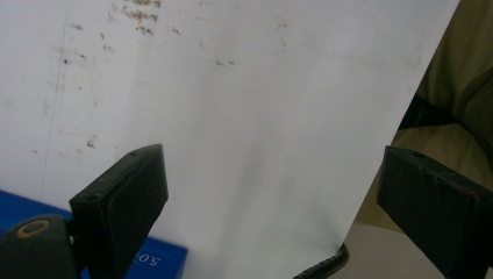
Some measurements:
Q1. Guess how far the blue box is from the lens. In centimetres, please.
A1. About 22.7 cm.

